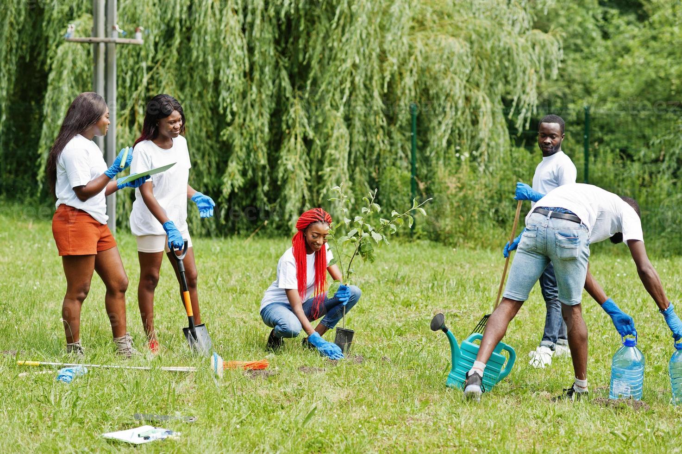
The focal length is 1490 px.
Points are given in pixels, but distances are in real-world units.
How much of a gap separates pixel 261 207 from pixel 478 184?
3224 millimetres

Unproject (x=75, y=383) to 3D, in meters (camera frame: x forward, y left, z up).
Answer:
(8.32, 1.48, -0.87)

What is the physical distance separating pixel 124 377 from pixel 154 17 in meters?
11.7

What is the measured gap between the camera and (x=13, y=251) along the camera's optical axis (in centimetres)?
1778

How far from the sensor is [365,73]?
2067 centimetres

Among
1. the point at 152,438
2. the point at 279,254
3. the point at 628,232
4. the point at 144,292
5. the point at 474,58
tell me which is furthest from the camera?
the point at 474,58

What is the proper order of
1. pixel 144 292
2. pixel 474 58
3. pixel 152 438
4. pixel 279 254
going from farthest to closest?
pixel 474 58
pixel 279 254
pixel 144 292
pixel 152 438

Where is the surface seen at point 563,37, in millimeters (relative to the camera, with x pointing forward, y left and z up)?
(41281, -6167, 5237)

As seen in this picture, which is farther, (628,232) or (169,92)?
(169,92)

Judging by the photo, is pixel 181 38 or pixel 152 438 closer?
pixel 152 438

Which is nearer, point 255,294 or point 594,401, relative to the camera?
point 594,401

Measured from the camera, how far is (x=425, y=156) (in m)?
22.6

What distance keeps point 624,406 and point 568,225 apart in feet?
3.40

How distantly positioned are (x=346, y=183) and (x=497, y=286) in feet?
18.9

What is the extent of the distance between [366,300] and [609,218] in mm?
5520

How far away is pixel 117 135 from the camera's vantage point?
66.7ft

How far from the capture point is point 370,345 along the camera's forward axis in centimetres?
1072

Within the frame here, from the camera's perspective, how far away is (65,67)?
65.2 feet

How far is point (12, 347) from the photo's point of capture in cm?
1027

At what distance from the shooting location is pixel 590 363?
392 inches

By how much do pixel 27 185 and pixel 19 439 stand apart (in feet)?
59.4

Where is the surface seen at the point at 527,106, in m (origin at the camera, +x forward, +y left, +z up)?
(22.22, -2.77, 1.79)

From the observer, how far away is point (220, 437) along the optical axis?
23.0ft
